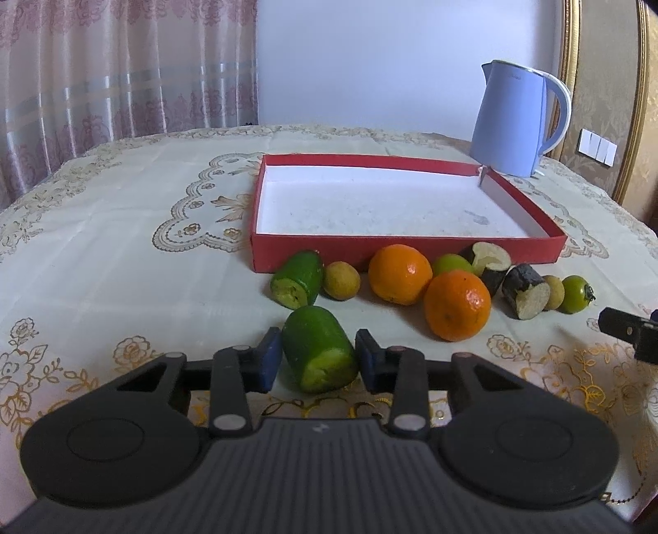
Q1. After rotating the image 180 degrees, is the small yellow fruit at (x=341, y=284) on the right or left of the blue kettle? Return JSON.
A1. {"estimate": "right"}

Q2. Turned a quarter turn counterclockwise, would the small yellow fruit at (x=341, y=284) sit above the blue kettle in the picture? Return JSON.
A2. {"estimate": "no"}

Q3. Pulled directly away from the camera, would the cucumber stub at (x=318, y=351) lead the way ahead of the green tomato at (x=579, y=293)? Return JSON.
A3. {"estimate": "no"}

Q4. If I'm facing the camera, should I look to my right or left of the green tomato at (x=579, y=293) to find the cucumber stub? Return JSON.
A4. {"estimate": "right"}

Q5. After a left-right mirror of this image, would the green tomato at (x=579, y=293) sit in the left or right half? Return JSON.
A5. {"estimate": "left"}

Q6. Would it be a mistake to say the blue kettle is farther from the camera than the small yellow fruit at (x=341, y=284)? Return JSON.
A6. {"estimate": "no"}

